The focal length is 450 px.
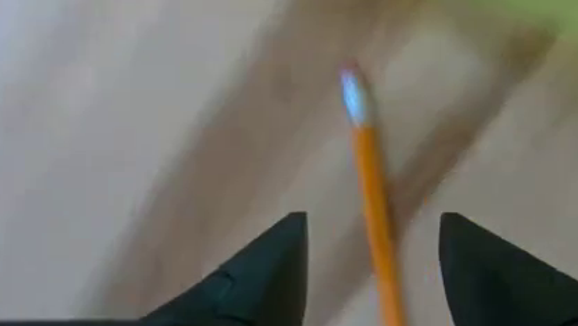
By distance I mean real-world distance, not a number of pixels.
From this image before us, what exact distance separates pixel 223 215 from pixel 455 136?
9.0cm

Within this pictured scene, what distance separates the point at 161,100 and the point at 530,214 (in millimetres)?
141

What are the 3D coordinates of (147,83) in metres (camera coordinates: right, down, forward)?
(-0.053, -0.030, 0.178)

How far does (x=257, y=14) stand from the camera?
6.51 inches

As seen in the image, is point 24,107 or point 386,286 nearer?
point 386,286

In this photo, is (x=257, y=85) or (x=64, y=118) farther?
(x=64, y=118)

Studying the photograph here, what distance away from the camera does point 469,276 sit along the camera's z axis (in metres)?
0.084

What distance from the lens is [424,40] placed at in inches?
5.95

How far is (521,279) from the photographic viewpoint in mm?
68

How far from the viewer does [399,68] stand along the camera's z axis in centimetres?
15.4

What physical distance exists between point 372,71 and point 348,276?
7.4 centimetres

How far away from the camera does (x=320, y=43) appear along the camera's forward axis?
0.526 ft

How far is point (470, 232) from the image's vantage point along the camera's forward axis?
89mm

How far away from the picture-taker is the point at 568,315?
0.187 feet

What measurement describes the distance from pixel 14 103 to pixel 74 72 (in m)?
0.030

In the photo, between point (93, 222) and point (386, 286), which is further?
point (93, 222)

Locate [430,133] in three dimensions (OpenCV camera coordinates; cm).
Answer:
(5.0, -1.0, 15.3)

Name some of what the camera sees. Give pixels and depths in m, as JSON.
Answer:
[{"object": "pencil", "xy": [376, 218], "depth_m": 0.158}]
